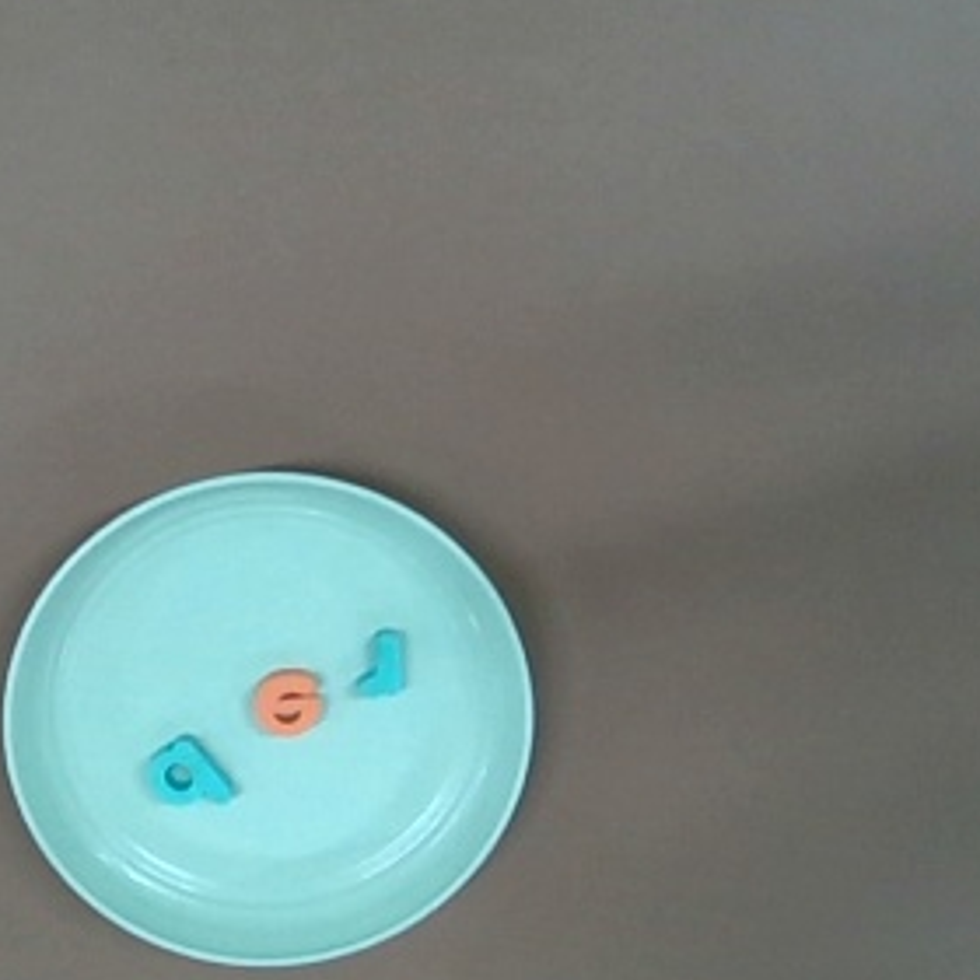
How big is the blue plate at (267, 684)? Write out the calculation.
Actual size ≈ 19.8 cm
Edge pixels: (5, 719), (530, 719)
Size in pixels = 530 − 5 = 525 px
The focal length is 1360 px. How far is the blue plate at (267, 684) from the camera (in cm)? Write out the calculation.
Distance = focal length × actual size / size in pixels = 1360 × 19.8 / 525 = 51.3 cm
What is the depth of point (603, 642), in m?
0.530
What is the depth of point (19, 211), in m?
0.480
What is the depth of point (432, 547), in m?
0.499
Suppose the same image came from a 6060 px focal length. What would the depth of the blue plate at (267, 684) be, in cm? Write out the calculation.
Distance = focal length × actual size / size in pixels = 6060 × 19.8 / 525 = 228.5 cm
